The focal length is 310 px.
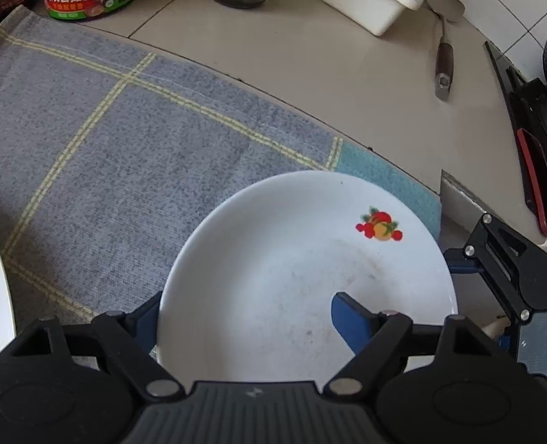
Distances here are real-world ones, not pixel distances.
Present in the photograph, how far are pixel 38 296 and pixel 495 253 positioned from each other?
0.953ft

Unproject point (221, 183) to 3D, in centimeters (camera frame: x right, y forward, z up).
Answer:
(-3.1, 18.5, 2.3)

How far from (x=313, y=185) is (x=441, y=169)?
0.174m

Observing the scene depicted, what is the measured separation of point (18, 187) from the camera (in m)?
0.142

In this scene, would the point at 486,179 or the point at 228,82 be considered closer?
the point at 228,82

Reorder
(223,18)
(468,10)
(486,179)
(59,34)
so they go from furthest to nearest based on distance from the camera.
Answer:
(468,10)
(486,179)
(223,18)
(59,34)

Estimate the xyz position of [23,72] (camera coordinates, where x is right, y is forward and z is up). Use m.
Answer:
(-0.192, 0.161, 0.118)

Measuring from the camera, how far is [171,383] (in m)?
0.060

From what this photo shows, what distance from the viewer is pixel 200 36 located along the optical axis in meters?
0.222

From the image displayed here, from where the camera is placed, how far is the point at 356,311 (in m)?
0.118

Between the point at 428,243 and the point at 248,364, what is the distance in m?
0.126

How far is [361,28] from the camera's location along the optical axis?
0.991 feet

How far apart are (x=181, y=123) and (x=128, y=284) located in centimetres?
10.7

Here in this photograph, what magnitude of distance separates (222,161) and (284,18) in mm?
188

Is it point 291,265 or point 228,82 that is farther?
point 228,82

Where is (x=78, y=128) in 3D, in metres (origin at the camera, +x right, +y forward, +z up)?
(-0.126, 0.166, 0.061)

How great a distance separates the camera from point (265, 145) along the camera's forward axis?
202 mm

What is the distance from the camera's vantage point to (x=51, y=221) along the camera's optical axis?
0.145m

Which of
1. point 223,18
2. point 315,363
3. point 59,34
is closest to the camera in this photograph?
point 315,363

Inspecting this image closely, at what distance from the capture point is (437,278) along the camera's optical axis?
17.1 cm

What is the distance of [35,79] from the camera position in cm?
16.4

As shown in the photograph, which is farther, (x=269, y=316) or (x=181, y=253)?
(x=269, y=316)

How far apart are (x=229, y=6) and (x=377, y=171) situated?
0.209 m
